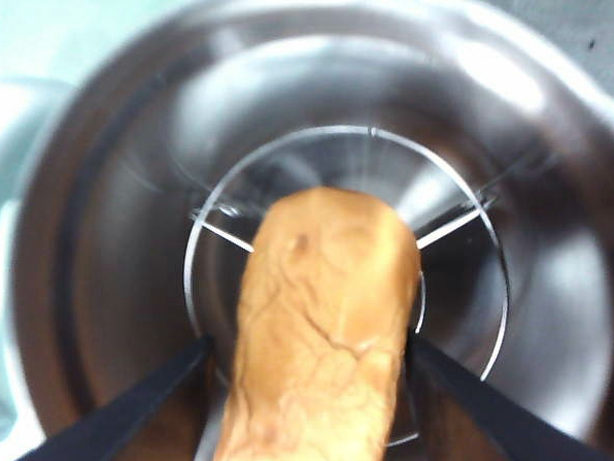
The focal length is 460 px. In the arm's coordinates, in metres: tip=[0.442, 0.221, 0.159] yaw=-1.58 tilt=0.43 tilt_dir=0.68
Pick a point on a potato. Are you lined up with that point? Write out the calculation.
Potato: pixel (319, 333)
Spot straight below the gripper: (310, 349)
Gap right in the picture ~ 0.006 m
Gap up in the picture ~ 0.009 m
Picture right, in the arm's axes = (cos(yaw), sin(yaw)) = (cos(-1.58), sin(-1.58)) = (-0.009, -1.000)
Picture up, in the arm's axes = (-sin(yaw), cos(yaw)) = (1.000, -0.009)
Move = gap right * picture right + gap up * picture up = 0.006 * (-0.009, -1.000) + 0.009 * (1.000, -0.009) = (0.009, -0.006) m
New position = tip + move = (0.442, 0.221) + (0.009, -0.006) = (0.451, 0.215) m
Length of the move = sqrt(0.009**2 + (-0.006)**2) = 0.011 m
Lined up (within 0.02 m)? 0.011 < 0.02, so yes
